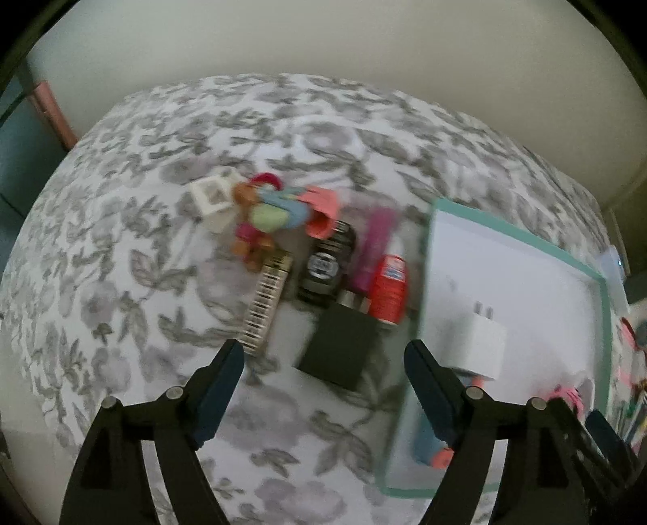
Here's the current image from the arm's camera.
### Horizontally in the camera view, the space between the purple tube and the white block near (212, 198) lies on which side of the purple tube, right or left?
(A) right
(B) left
B

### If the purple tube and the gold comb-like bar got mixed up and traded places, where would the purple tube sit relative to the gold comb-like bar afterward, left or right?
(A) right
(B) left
B

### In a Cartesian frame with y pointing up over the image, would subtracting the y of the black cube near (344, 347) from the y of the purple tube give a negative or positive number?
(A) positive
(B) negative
A

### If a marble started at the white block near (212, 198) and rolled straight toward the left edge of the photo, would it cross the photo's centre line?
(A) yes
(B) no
B

